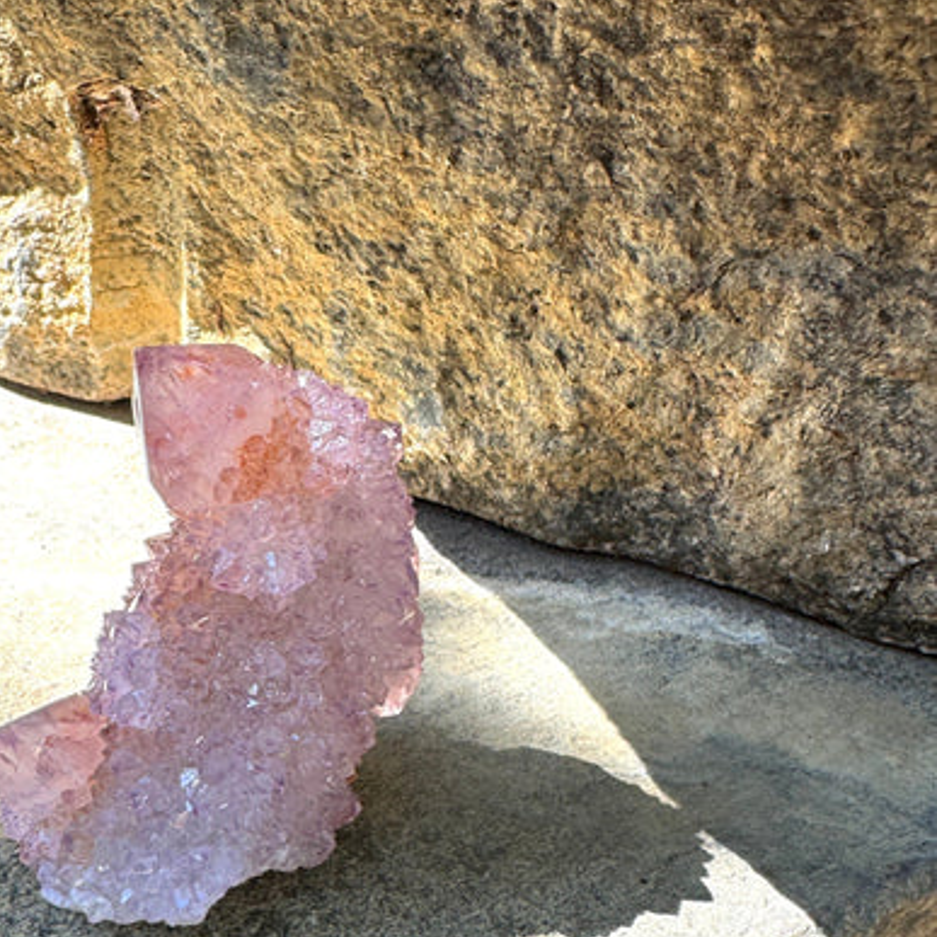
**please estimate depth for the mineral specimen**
roughly 36.9 centimeters

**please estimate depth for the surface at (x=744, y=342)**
roughly 42.0 centimeters

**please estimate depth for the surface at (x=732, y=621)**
roughly 44.2 centimeters

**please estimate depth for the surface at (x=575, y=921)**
roughly 37.3 centimeters

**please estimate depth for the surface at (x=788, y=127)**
roughly 39.3 centimeters

